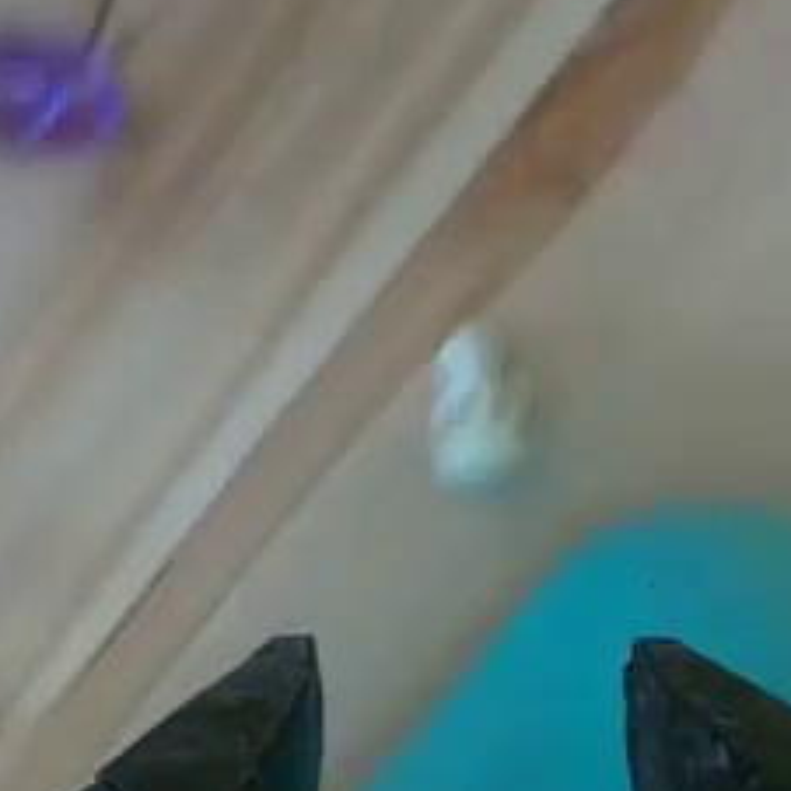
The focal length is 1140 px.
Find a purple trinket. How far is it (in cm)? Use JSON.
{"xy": [19, 85], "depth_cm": 14.1}
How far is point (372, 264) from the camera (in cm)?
16.2
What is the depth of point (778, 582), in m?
0.191
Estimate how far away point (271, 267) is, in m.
0.159
